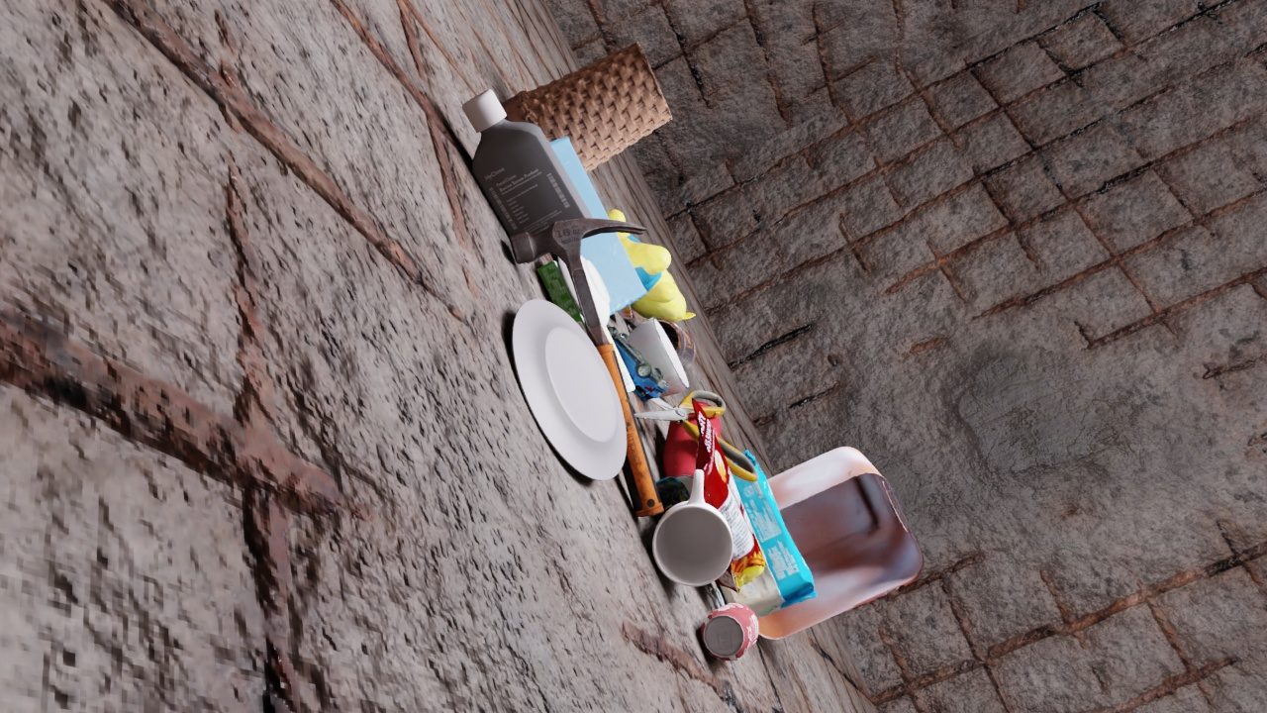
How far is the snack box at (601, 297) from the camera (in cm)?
106.5
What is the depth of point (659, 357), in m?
1.258
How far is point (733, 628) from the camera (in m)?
0.957
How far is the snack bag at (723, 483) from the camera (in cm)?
106.9
